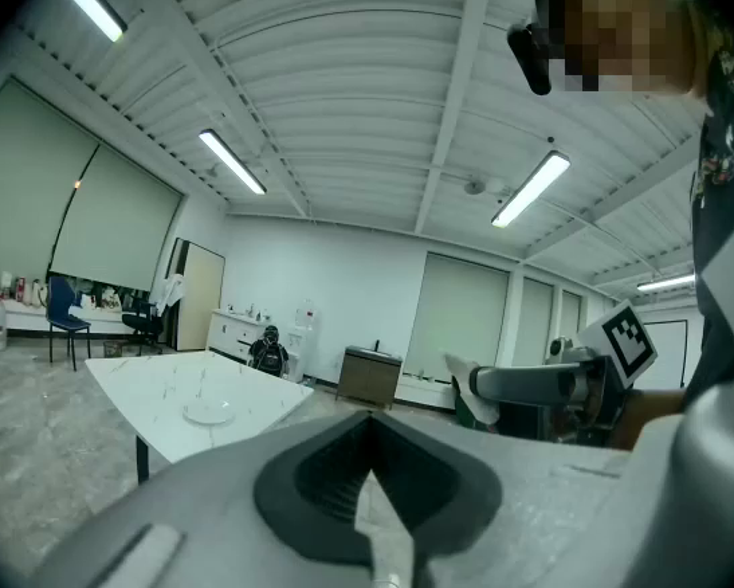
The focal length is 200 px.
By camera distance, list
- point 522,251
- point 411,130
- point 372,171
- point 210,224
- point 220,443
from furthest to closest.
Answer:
1. point 210,224
2. point 522,251
3. point 372,171
4. point 411,130
5. point 220,443

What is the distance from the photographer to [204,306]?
3.126 m

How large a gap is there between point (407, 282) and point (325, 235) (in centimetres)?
163.9

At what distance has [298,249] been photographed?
3.494 meters

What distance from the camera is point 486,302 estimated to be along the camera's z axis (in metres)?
3.155

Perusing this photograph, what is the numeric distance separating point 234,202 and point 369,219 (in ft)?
9.612

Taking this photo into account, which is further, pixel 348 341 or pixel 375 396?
pixel 348 341

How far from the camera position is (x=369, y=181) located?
99.38 inches

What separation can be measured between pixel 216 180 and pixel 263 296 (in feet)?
7.570

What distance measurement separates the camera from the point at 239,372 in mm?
860

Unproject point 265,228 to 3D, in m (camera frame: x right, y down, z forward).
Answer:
(-1.981, -1.293, 3.652)

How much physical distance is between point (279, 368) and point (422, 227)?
2736mm

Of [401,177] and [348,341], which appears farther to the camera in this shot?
[348,341]

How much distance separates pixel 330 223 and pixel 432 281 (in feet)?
6.679

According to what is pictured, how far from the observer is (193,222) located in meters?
3.019

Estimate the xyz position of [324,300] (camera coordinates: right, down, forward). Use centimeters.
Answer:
(-70.8, 9.7, 329.2)

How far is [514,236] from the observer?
2.764m

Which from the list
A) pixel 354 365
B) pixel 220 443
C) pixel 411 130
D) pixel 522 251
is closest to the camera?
pixel 220 443

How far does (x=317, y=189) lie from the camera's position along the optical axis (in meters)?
2.913

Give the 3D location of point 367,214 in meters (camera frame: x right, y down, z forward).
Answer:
(0.000, -1.353, 3.324)

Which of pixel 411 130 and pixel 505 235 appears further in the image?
pixel 505 235

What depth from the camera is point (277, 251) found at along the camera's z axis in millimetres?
3536

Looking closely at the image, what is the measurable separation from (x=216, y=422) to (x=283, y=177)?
2.953m
